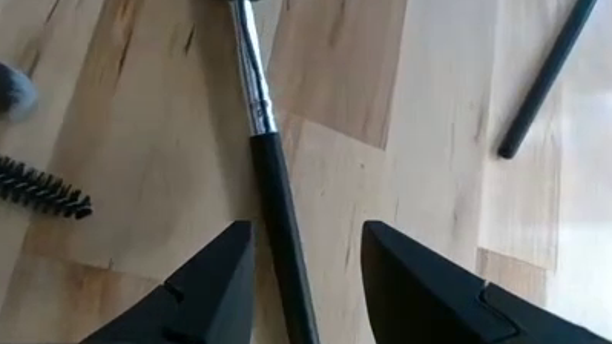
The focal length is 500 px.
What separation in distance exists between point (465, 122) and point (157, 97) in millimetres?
107

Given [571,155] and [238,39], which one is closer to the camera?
[238,39]

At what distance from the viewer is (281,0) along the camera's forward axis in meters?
0.138

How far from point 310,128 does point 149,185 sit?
4.8 cm

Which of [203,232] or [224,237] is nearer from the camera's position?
[224,237]

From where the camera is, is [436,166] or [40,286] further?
[436,166]

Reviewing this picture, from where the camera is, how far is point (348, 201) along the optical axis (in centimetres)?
14.2

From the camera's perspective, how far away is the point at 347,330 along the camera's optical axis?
137 millimetres

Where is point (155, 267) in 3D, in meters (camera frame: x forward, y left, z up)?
(0.110, 0.034, -0.021)

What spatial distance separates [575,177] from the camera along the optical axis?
0.679ft

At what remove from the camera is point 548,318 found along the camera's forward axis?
6.9 cm

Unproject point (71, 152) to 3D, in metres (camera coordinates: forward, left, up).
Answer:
(0.103, 0.050, 0.004)

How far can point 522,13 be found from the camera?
202 millimetres

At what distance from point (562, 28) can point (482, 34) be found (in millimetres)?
54

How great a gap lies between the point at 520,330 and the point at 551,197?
5.79 inches

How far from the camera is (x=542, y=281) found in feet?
0.611

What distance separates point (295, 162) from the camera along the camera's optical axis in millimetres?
134
